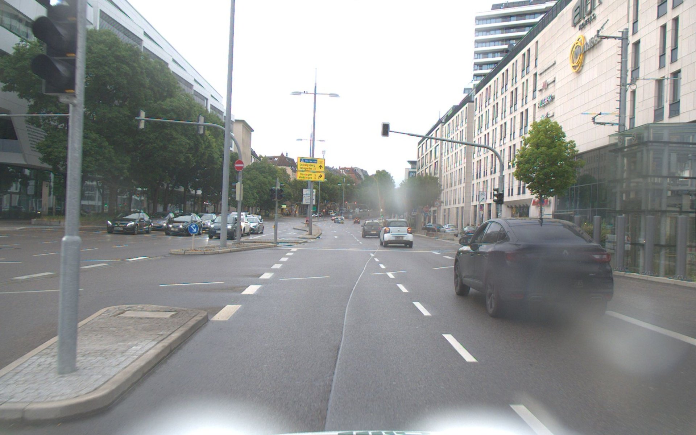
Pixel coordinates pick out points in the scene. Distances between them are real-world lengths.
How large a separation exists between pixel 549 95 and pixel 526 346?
180ft

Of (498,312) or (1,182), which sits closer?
(498,312)

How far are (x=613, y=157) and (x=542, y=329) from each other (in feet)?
46.4

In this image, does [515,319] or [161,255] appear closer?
[515,319]

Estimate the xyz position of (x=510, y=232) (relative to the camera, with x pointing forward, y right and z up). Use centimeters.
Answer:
(938, 251, -28)

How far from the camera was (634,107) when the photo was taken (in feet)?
136

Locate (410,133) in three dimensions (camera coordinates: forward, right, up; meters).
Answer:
(32.20, 3.16, 4.24)

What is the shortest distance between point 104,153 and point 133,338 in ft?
143

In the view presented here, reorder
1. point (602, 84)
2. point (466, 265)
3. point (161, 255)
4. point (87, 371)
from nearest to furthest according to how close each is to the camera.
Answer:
point (87, 371)
point (466, 265)
point (161, 255)
point (602, 84)

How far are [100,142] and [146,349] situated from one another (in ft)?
147

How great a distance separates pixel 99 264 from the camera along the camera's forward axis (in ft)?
57.9

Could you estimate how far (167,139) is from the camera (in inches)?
1961

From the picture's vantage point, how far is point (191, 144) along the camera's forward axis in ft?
200

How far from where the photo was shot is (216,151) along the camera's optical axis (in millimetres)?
61834

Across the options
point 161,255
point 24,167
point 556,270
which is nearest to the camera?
point 556,270

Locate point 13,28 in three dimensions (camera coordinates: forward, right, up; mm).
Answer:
(4435, -2580, 1340)

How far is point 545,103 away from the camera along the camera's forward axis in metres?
59.8

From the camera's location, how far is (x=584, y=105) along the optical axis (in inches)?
1947

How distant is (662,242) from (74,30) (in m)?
18.2

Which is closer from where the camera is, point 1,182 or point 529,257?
point 529,257

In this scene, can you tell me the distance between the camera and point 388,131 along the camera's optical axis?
3195 centimetres

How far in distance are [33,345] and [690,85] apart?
122 ft

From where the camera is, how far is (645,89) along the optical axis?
39.6 m
